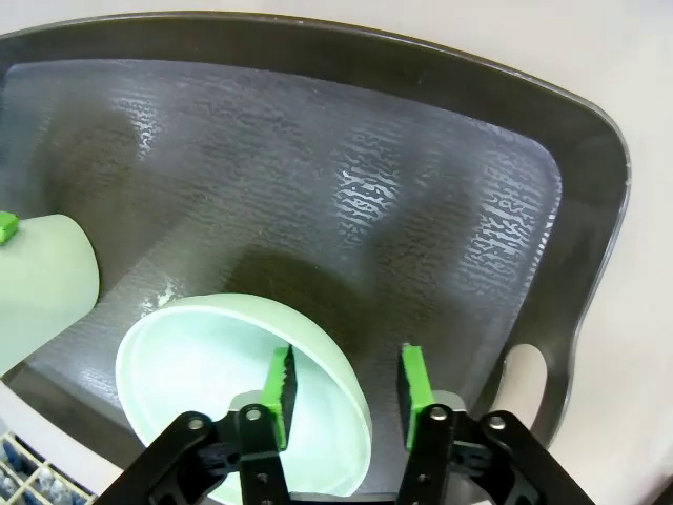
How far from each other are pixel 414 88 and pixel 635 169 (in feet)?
0.35

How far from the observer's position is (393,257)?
6.35 inches

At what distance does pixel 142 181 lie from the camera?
172 millimetres

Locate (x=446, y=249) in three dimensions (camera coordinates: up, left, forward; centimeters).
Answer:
(0.4, -4.6, 15.6)

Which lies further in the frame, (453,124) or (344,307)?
(344,307)

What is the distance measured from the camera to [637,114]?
4.84 inches

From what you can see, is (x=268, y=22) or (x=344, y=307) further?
(x=344, y=307)

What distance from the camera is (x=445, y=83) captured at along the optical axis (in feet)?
0.41

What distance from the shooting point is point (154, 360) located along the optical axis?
15.5cm

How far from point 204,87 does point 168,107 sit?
0.070 ft

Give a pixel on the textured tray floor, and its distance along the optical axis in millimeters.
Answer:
(421, 159), 147 millimeters

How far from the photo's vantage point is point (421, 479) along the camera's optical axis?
0.08m

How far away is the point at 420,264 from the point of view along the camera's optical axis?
6.31 inches

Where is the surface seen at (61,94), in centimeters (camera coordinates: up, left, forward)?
(9.7, 16.2, 16.7)

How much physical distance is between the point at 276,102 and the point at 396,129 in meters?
0.05

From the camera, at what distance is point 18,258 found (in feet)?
0.46

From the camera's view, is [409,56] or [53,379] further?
[53,379]

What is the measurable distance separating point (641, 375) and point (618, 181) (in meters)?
0.12
